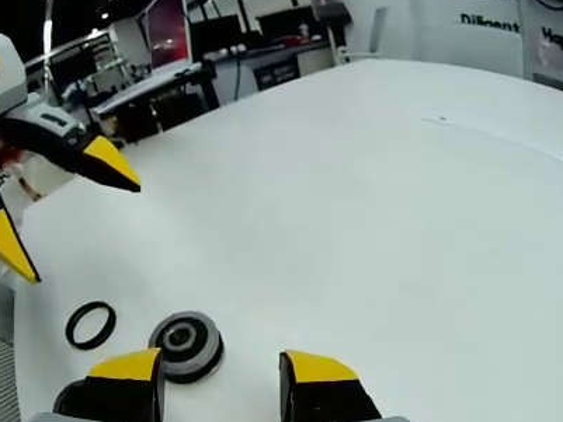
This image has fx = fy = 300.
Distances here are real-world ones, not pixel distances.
- Kindly provide the distance between the spot at (428, 281) and the spot at (419, 421). Roughly is fine.
- Around 4 inches
- What's the distance from my viewpoint to the spot at (257, 7)? Roughly is fine.
- Around 124 inches
- Is the spot at (277, 180) more distant from the camera than 20 inches? Return a boolean.
- False
- How far is the spot at (407, 300) to the spot at (257, 330)? Roughly is fine.
- Around 4 inches
